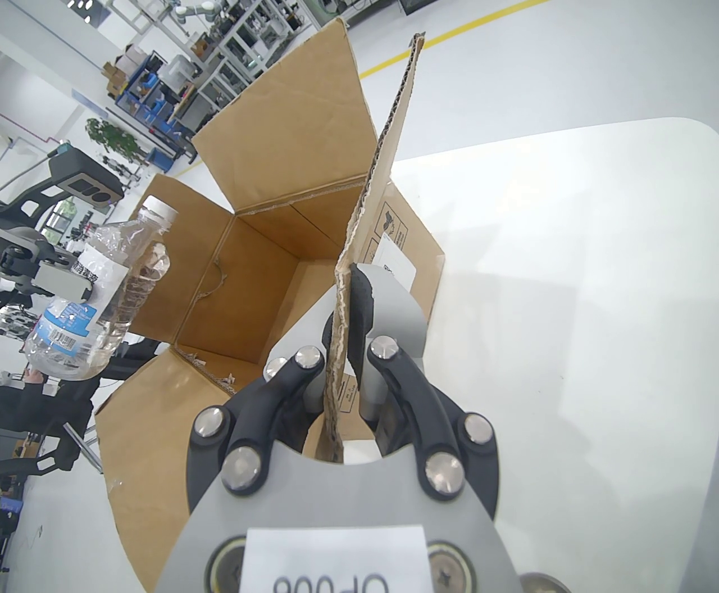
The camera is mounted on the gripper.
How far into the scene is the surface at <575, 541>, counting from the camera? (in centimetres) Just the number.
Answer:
18.2
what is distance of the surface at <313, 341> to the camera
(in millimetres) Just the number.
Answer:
94
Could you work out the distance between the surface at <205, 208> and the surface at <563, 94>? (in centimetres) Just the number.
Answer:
146.9
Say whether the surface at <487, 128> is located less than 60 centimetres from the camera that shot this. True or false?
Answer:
false
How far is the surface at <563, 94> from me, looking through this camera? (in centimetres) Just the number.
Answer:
104.8
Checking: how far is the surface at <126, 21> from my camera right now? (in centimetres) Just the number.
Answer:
344.0
